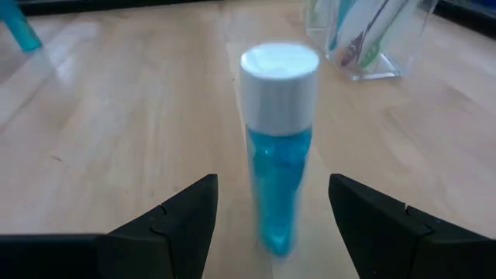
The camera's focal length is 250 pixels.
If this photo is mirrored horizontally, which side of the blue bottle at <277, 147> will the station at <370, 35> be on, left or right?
left
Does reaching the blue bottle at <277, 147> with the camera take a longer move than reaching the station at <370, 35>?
no
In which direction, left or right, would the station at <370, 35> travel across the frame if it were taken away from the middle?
right
